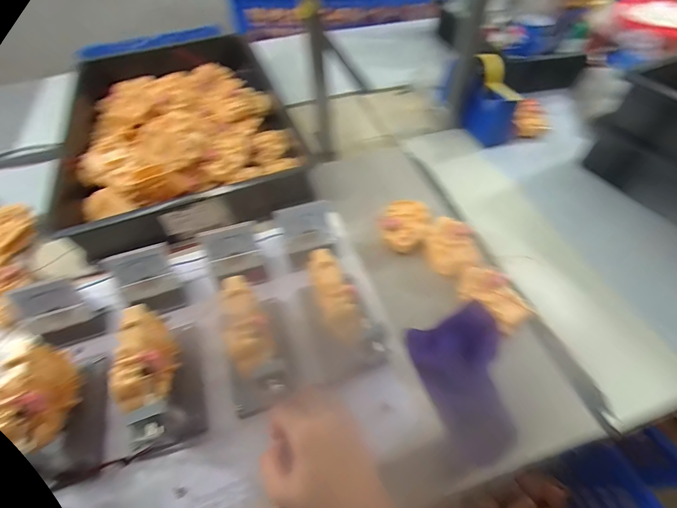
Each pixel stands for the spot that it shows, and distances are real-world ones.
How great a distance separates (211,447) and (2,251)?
0.51 metres

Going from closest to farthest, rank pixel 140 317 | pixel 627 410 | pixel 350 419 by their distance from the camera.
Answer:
pixel 350 419, pixel 140 317, pixel 627 410

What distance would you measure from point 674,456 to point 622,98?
0.77 metres

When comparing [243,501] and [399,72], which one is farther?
[399,72]

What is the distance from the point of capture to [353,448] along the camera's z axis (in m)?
0.28

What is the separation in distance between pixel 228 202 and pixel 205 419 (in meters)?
0.32

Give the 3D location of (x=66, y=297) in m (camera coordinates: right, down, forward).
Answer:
(-0.297, 0.047, 0.368)

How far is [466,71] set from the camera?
0.69 m

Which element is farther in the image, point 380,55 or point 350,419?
point 380,55

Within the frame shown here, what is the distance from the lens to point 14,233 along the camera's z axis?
549 millimetres

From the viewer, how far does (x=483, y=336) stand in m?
0.41

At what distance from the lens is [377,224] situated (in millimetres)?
534

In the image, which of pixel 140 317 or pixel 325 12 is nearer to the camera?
pixel 140 317

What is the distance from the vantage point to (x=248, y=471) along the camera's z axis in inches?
12.07

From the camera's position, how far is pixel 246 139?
24.81 inches

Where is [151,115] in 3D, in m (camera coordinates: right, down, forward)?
(-0.400, -0.297, 0.722)

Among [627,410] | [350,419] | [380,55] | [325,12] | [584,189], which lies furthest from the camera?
[380,55]

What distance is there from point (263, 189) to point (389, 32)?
0.88 m

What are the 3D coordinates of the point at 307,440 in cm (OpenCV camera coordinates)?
(-2.5, 15.2, 27.5)

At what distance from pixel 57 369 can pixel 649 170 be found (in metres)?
0.90

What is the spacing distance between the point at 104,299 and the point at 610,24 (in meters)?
1.31

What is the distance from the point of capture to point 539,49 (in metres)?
0.78

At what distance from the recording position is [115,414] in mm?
339
